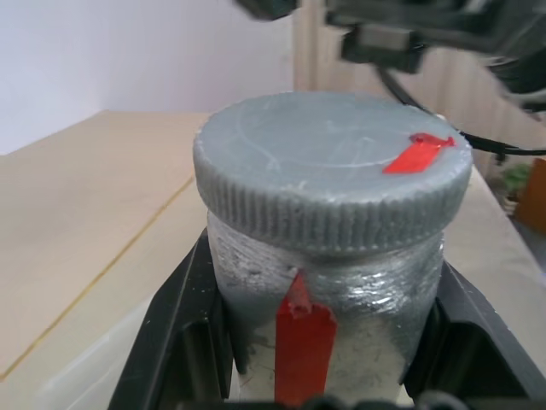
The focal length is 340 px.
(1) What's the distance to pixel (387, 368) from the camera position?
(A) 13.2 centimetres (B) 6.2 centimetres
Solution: B
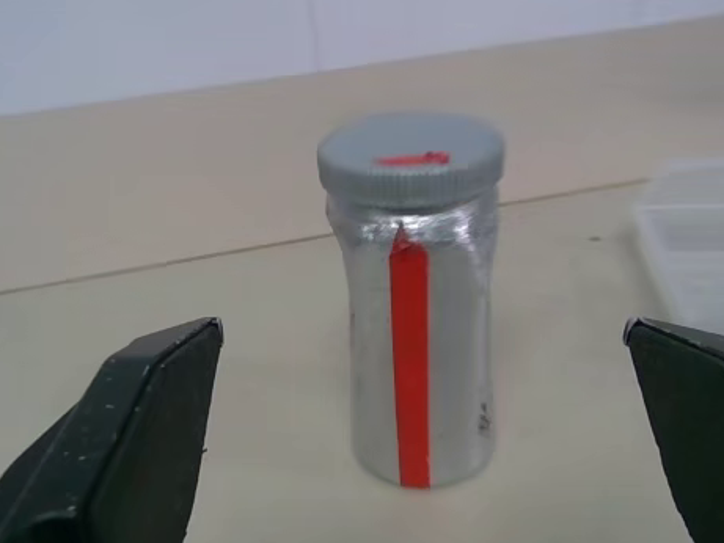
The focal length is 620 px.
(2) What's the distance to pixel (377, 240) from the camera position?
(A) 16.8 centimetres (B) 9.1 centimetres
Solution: A
